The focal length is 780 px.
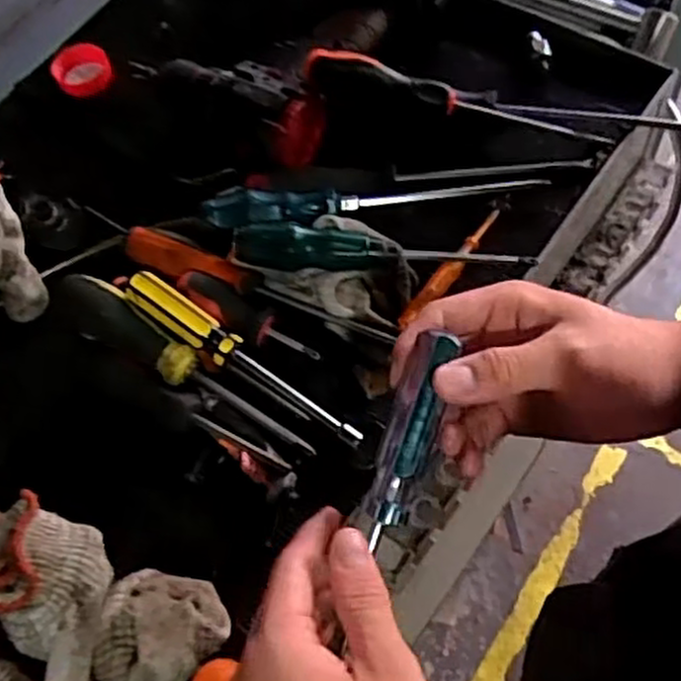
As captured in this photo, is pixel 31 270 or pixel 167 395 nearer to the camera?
pixel 167 395

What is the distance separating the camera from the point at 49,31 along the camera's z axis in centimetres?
209.0

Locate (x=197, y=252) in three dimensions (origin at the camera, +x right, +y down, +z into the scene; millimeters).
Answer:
(-98, -61, 538)

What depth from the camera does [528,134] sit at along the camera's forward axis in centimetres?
56.5

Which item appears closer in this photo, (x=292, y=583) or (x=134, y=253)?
(x=292, y=583)

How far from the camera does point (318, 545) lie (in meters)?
0.337

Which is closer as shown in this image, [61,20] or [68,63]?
[68,63]

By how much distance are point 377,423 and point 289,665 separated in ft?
0.723

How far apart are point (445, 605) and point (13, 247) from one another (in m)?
1.023

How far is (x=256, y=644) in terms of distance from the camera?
0.948 feet

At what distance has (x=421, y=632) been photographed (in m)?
1.313

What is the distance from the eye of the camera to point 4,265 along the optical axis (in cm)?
56.3

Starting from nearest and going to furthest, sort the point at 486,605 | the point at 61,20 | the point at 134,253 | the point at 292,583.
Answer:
the point at 292,583 → the point at 134,253 → the point at 486,605 → the point at 61,20

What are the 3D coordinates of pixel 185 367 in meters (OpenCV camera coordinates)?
(-0.097, 0.017, 0.490)

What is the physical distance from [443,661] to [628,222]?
0.934 meters

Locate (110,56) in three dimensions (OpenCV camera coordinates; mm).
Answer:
(-195, -240, 665)

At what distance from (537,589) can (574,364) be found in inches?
45.07

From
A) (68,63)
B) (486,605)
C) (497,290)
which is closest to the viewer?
(497,290)

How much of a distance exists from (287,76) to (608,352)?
353 mm

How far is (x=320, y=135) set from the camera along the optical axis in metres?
0.576

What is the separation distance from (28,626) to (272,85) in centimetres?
38.9

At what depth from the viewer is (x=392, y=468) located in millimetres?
335

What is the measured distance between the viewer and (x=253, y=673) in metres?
0.283
